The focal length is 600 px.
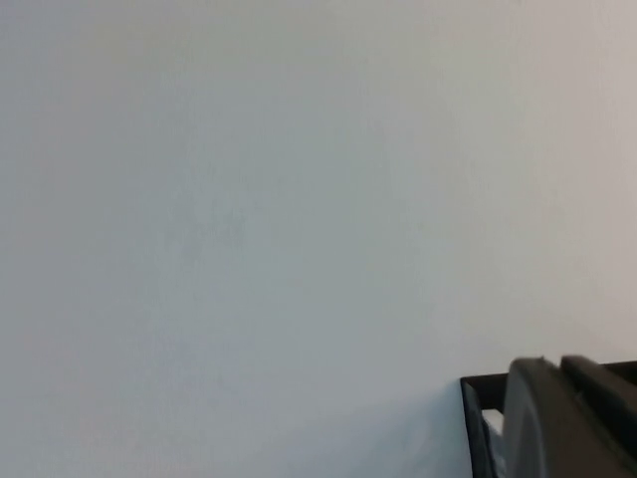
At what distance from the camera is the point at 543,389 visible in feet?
0.31

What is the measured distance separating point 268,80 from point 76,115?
0.20 meters

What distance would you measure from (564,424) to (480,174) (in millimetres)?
559

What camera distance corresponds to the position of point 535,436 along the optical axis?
9.4cm

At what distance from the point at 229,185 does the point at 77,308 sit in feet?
0.64

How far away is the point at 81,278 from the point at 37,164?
124 millimetres

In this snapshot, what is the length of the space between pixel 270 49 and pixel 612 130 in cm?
36.1

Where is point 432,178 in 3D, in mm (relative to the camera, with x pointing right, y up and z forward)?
(121, 71, 619)

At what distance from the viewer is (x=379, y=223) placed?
2.020 ft

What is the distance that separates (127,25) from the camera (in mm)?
624

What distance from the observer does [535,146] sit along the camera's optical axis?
0.62 metres

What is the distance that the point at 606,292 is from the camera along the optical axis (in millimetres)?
606

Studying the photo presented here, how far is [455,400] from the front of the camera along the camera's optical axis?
598 mm

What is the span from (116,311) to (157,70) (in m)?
0.25

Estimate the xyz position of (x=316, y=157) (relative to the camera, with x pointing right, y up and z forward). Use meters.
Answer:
(0.001, 0.092, 0.620)

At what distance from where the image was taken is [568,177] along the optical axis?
617 mm

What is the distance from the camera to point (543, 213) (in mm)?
615

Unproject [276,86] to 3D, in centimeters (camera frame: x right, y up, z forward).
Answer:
(-4.0, 16.7, 62.4)
